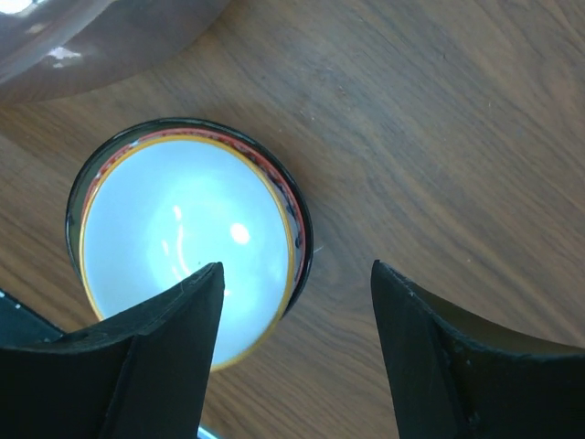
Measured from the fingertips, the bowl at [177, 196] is 9cm away.
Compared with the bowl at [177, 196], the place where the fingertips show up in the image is lower.
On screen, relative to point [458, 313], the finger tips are higher.
